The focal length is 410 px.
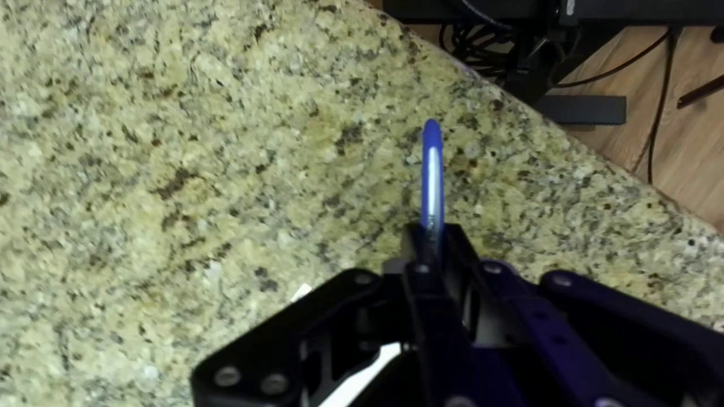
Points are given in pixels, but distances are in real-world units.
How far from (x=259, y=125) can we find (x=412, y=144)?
0.112 metres

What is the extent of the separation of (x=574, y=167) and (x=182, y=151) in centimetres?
27.9

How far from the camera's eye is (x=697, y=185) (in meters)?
1.058

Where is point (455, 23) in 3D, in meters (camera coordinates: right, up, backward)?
(0.096, 0.188, -0.427)

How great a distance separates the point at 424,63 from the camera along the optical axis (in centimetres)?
29.6

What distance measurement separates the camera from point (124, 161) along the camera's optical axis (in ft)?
1.012

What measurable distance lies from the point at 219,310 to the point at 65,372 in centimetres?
12.4

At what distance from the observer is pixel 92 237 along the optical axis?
0.308m

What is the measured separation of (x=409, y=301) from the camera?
0.104 meters

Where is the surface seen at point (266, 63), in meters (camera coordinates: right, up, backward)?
(-0.070, 0.105, -0.304)

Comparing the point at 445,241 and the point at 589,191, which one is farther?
the point at 589,191

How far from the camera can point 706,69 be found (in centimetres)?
107.1

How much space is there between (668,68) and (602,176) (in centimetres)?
107.5

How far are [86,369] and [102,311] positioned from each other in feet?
0.144

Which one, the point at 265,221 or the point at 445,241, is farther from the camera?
the point at 265,221

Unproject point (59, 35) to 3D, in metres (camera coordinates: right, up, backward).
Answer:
(-0.231, 0.130, -0.317)

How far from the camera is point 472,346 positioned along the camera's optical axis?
89 mm

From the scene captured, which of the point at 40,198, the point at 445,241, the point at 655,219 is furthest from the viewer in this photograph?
the point at 40,198

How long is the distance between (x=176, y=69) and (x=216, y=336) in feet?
0.651

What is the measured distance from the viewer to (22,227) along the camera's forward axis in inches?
12.28

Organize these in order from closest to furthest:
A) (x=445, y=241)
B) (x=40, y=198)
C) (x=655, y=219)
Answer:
(x=445, y=241) < (x=655, y=219) < (x=40, y=198)

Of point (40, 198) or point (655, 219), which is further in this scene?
point (40, 198)

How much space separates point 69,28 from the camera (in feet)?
1.038
